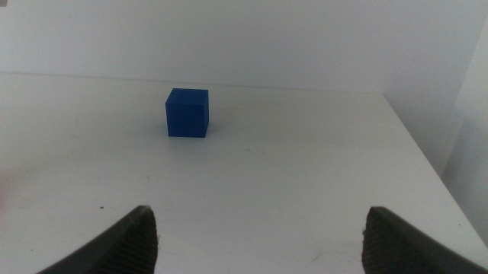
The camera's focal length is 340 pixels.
Distance from the fingertips to the blue cube: 34.8 cm.
